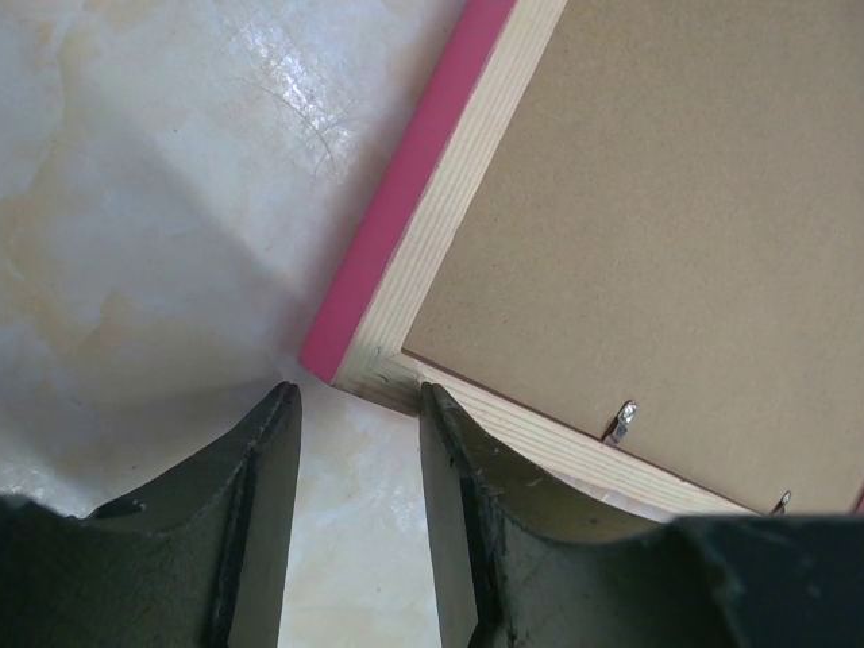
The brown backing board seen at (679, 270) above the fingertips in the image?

Yes.

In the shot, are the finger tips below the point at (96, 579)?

No.

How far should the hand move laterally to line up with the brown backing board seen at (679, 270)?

0.115 metres right.

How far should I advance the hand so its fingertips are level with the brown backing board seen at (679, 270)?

~0.067 metres.

